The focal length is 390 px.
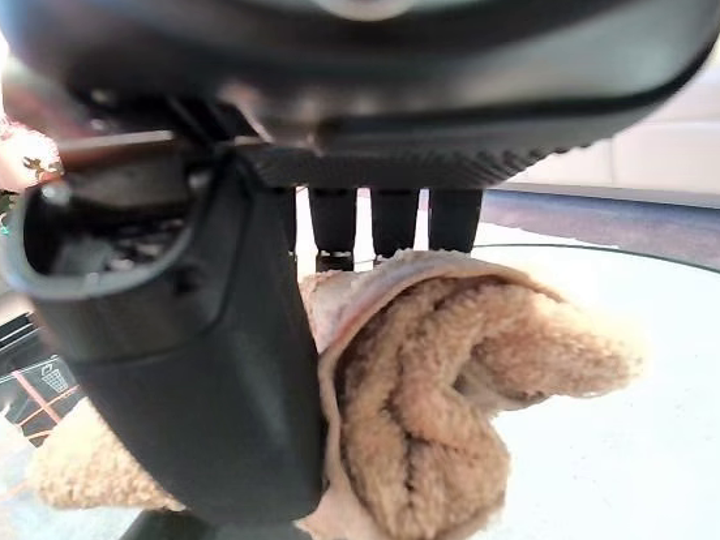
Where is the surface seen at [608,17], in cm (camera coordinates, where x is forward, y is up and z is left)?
(4.1, 2.5, -2.5)

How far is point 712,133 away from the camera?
0.635 metres

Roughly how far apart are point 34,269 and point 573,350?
9.5 cm

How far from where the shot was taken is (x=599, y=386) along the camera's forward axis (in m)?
0.086

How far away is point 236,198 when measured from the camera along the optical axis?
5.9cm

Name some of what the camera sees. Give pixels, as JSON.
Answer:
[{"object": "tan fluffy terry cloth", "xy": [441, 403]}]

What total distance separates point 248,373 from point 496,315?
5.2 centimetres

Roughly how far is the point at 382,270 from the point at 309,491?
0.047 metres

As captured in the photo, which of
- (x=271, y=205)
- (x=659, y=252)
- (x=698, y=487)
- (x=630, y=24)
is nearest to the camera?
(x=630, y=24)

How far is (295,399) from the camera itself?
72 mm

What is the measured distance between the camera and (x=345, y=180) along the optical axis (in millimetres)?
81

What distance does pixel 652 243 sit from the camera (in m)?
0.799

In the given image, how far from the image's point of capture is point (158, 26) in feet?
0.145

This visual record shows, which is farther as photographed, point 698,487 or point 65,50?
point 698,487

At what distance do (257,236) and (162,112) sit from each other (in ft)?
0.067

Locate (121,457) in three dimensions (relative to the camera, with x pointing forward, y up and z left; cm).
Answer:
(10.7, -5.1, 6.5)

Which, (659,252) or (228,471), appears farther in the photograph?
(659,252)

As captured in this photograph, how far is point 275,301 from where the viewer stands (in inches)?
2.60
